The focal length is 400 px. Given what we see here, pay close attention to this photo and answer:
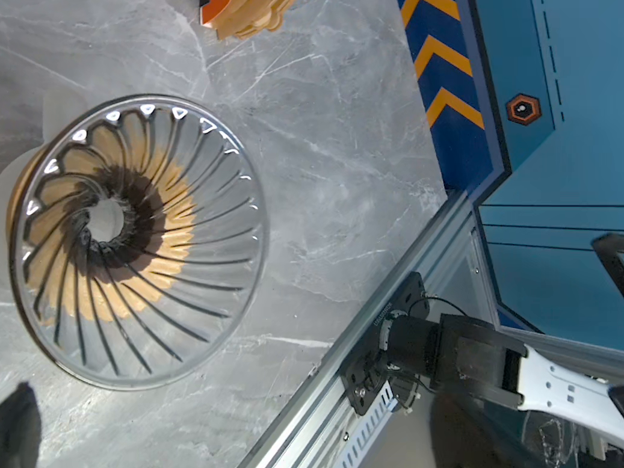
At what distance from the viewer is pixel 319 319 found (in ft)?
1.599

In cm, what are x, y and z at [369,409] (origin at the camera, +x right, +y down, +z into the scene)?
(6.6, 20.6, 57.2)

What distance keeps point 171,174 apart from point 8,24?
17.1 cm

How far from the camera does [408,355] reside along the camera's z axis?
21.25 inches

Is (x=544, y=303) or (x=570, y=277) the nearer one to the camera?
(x=570, y=277)

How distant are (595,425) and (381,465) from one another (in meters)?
0.242

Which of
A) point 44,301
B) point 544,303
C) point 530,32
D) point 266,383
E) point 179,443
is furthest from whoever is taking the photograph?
point 544,303

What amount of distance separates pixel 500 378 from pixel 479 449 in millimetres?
441

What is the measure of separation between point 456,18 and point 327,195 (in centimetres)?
35.9

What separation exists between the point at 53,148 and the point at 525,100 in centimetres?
67.3

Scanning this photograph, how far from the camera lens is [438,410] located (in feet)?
0.346

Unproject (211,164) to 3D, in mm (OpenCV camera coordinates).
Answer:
(-49, -31, 186)

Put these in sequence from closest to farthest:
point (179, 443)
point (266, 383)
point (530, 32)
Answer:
point (179, 443), point (266, 383), point (530, 32)

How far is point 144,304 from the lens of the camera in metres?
0.193

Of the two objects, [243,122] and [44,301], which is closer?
[44,301]

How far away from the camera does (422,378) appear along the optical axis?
639 millimetres

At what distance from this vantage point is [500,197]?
2.451 feet

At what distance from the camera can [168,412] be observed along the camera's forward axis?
0.345 m

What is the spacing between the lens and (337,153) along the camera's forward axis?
19.66 inches

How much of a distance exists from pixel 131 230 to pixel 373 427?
0.463 metres

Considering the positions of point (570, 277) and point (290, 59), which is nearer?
point (290, 59)

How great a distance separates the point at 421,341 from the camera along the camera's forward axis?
1.752 feet

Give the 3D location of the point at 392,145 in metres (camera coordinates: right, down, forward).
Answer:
(0.108, -0.119, 0.591)
